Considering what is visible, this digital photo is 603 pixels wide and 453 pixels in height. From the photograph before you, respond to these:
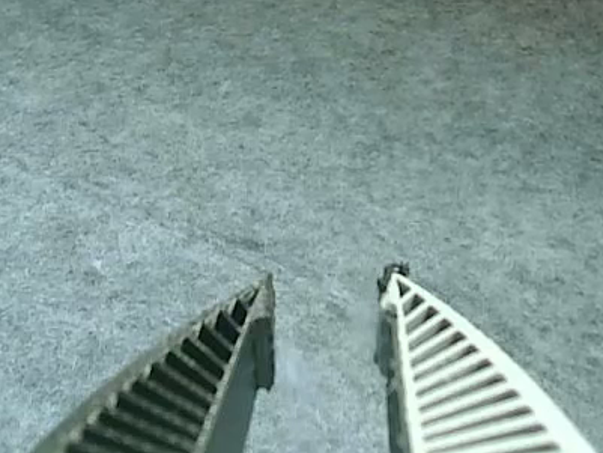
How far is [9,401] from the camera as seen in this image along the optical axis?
0.719 feet

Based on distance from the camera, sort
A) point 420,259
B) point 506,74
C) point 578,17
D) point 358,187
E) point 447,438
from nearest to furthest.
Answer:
point 447,438 < point 420,259 < point 358,187 < point 506,74 < point 578,17

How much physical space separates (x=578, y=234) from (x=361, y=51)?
0.461 ft

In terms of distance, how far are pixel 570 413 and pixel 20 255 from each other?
20.0 centimetres

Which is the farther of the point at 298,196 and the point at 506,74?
the point at 506,74

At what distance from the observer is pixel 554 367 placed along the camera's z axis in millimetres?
230

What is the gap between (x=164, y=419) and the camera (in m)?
0.097

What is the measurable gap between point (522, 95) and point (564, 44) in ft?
0.168

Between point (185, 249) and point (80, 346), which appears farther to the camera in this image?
point (185, 249)

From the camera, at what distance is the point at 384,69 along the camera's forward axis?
12.98 inches

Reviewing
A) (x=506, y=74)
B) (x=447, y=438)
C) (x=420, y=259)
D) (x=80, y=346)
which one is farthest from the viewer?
(x=506, y=74)

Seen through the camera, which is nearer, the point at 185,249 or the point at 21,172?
the point at 185,249

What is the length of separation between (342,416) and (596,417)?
0.264 ft

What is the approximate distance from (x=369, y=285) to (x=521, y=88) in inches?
5.48

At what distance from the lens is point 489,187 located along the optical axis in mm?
281

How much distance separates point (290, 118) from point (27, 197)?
11.7 cm

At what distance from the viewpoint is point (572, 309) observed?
244 mm

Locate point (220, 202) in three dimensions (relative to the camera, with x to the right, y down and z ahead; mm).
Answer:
(-33, -10, 274)

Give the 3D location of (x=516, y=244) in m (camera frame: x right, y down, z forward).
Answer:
(0.083, 0.007, 0.262)

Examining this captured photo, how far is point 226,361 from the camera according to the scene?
0.117 metres

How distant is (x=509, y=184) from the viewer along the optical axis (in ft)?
0.924

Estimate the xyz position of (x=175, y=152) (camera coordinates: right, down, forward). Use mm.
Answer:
(-54, -32, 291)

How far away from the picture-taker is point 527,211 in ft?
0.895
